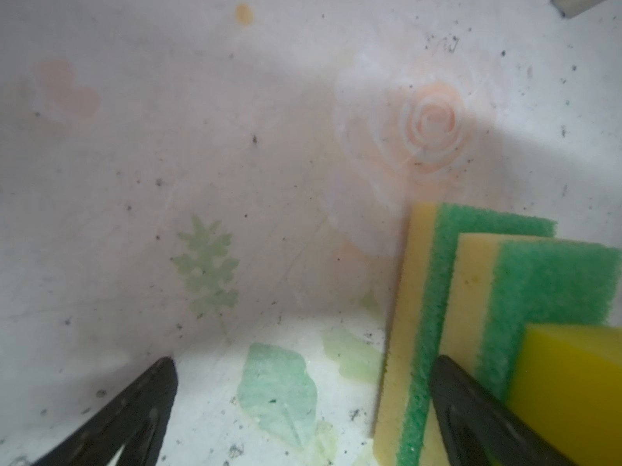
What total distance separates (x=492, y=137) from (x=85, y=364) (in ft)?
0.63

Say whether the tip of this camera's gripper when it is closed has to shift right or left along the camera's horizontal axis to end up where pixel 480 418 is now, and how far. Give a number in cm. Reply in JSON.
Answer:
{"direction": "right", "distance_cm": 5.0}

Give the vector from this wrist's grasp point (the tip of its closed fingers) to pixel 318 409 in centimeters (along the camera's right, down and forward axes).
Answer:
(0.6, 2.7, 2.6)

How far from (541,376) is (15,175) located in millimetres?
161

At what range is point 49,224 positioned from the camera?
0.08 metres

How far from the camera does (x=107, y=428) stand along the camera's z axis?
0.06 m

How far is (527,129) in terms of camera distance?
0.14 metres

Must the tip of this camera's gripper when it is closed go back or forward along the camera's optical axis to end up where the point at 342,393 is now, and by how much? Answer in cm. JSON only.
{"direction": "forward", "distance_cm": 2.9}

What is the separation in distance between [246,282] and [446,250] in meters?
0.08

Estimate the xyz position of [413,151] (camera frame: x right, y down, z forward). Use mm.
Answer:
(45, -34, 116)

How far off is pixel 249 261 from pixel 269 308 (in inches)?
0.80

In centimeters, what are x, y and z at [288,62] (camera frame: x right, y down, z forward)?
(-0.9, -5.8, 9.4)

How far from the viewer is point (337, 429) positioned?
0.416 ft

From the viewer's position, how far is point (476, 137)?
12.6 centimetres

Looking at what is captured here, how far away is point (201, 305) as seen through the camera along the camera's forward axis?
0.10 m

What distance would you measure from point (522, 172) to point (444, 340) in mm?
99

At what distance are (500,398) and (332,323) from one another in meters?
0.06

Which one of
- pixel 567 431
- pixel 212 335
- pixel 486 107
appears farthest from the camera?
pixel 486 107

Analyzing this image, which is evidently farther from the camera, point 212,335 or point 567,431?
point 212,335

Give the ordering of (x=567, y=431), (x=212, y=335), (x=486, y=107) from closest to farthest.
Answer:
(x=567, y=431), (x=212, y=335), (x=486, y=107)

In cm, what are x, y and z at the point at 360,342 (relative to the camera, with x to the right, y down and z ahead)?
(2.3, 4.7, 12.3)

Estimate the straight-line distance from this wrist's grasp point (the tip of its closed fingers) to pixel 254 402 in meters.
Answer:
0.03

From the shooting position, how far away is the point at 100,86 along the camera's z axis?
7.8 cm

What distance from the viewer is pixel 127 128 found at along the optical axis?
82 millimetres

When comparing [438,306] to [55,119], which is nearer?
[55,119]

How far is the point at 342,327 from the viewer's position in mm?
119

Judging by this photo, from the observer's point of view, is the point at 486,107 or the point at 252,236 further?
the point at 486,107
